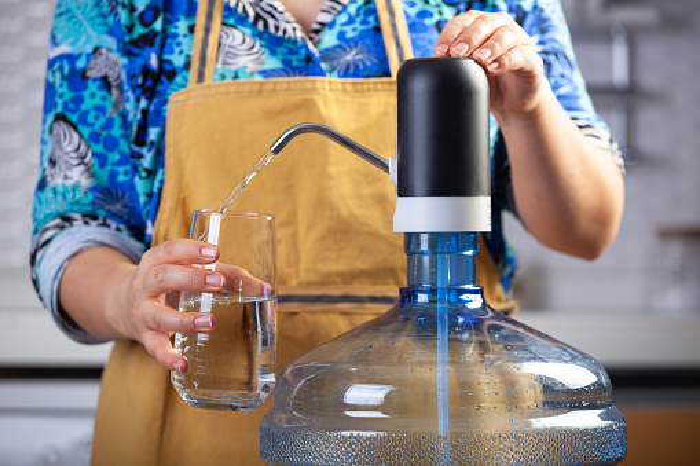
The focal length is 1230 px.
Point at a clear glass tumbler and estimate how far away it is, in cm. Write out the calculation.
Position in the image: (235, 314)
Opposite edges: (223, 410), (244, 212)
Span in the image = sqrt((244 - 223)^2 + (410 - 212)^2) = 199 px
Physical span: about 16.0 cm
Distance from the camera = focal length * physical span / span in the image = 1230 * 16.0 / 199 = 98.9 cm
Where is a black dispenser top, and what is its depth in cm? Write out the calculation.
Position in the image: (443, 146)
Opposite edges: (442, 59), (443, 230)
Span in the image = sqrt((443 - 442)^2 + (230 - 59)^2) = 171 px
Physical span: about 11.6 cm
Distance from the camera = focal length * physical span / span in the image = 1230 * 11.6 / 171 = 83.4 cm
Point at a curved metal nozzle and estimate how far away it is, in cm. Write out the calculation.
Position in the image: (333, 138)
Opposite edges: (283, 132), (388, 162)
Span in the image = sqrt((388 - 283)^2 + (162 - 132)^2) = 109 px
Physical span: about 8.2 cm
Distance from the camera = focal length * physical span / span in the image = 1230 * 8.2 / 109 = 92.5 cm
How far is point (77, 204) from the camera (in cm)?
130.9
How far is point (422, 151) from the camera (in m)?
0.839
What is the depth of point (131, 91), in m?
1.360
